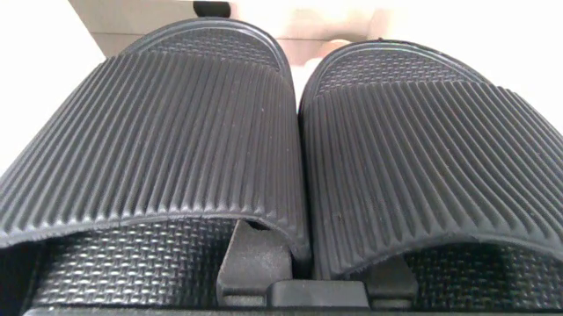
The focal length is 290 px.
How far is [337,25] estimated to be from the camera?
20.82 inches
